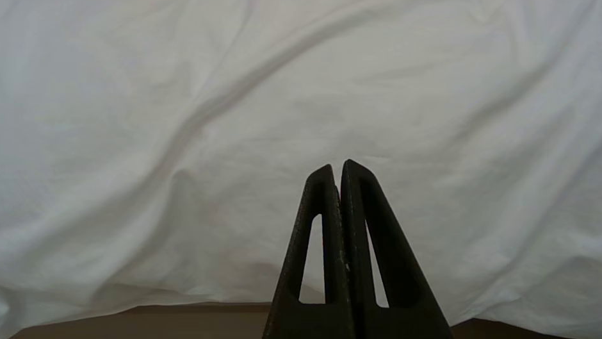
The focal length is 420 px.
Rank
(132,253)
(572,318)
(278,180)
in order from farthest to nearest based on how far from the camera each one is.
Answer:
(572,318) > (132,253) > (278,180)

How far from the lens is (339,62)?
294 mm

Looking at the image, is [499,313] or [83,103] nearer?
[83,103]

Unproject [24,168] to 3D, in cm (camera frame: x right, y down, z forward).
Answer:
(-20.2, 0.0, 30.6)

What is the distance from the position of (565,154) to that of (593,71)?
6.1 cm

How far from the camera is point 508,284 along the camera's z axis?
35.1cm

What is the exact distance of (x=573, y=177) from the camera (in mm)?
304

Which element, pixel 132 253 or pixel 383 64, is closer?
pixel 383 64

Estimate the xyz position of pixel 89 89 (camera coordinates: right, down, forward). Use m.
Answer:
(-0.153, -0.058, 0.307)

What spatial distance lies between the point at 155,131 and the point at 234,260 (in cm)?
11.7

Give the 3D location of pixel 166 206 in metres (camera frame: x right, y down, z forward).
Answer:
(-0.099, 0.028, 0.307)

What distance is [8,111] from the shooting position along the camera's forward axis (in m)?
0.310

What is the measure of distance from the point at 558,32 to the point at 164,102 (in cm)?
28.8

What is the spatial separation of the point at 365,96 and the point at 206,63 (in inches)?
4.57

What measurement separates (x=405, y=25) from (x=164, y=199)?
213 mm

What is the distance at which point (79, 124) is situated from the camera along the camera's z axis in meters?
0.304

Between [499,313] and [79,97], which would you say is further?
[499,313]

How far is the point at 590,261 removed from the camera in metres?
0.320

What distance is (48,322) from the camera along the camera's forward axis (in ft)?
1.350

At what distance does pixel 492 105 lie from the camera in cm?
29.0

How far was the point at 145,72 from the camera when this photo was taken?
308 mm

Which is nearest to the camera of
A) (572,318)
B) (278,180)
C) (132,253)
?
(278,180)

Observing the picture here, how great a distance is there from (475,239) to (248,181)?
176 mm
